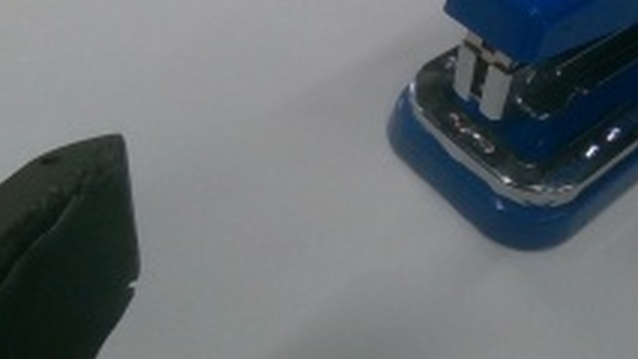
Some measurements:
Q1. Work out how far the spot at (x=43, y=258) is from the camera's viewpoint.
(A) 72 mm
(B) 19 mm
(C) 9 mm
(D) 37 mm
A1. (A) 72 mm

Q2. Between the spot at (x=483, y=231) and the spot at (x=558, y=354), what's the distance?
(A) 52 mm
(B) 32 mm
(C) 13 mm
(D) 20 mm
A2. (B) 32 mm

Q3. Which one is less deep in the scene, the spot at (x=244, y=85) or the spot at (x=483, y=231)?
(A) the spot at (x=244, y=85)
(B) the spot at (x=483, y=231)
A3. (B) the spot at (x=483, y=231)

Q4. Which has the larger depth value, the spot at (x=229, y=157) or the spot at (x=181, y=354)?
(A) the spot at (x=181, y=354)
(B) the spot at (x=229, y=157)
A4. (B) the spot at (x=229, y=157)

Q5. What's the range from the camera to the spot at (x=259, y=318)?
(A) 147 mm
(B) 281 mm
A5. (A) 147 mm

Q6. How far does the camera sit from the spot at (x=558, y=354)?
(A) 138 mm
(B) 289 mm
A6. (A) 138 mm

